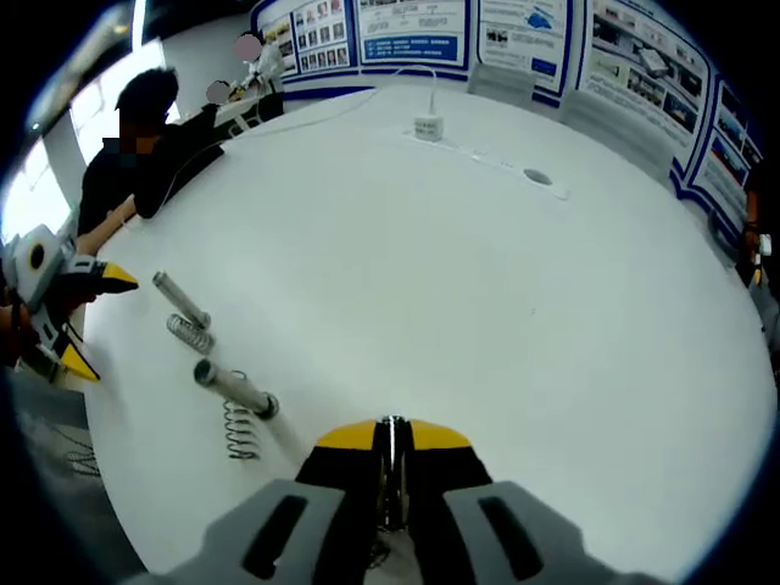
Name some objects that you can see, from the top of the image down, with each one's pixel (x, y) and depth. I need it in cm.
white power adapter: [429, 127]; 29.9 cm
white power strip: [533, 177]; 27.0 cm
metal coil spring: [199, 340]; 14.6 cm
metal coil spring: [241, 444]; 11.0 cm

